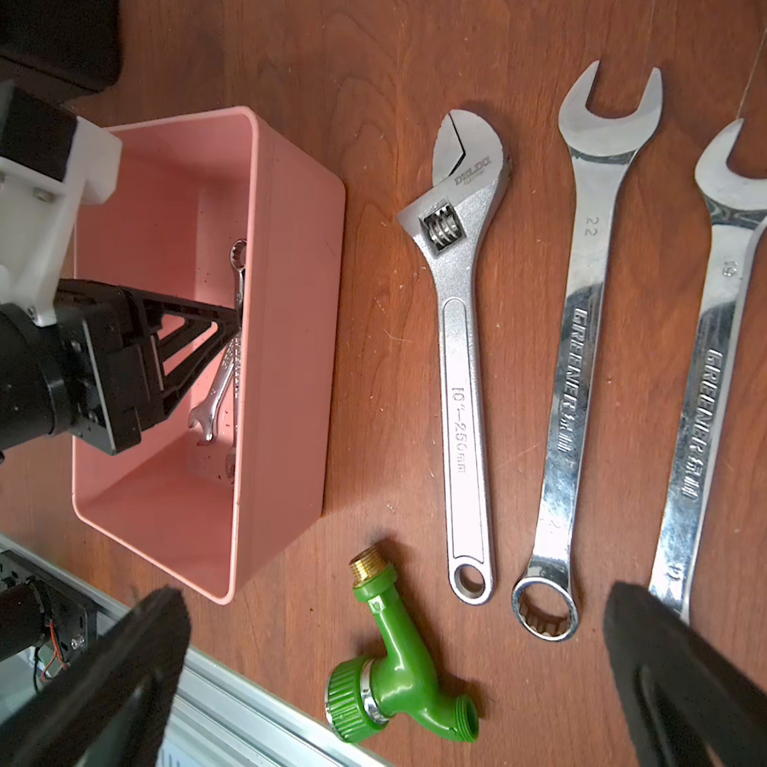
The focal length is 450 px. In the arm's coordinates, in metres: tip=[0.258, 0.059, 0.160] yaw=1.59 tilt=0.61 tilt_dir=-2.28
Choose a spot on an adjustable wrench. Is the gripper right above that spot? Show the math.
Adjustable wrench: pixel (461, 354)
Going straight down, the gripper lands at: (541, 455)
Offset right in the picture ≈ -0.043 m
Offset up in the picture ≈ 0.044 m
Picture right, in the arm's axes = (cos(yaw), sin(yaw)) = (cos(1.59), sin(1.59)) = (-0.019, 1.000)
Picture up, in the arm's axes = (-sin(yaw), cos(yaw)) = (-1.000, -0.019)
Move = offset right × picture right + offset up × picture up = -0.043 × (-0.019, 1.000) + 0.044 × (-1.000, -0.019) = (-0.043, -0.044) m
Target = tip + move = (0.258, 0.059) + (-0.043, -0.044) = (0.215, 0.015) m
Distance to move = √((-0.043)² + (-0.044)²) = 0.062 m
Lined up (within 0.02 m)? 0.062 ≥ 0.02, so no
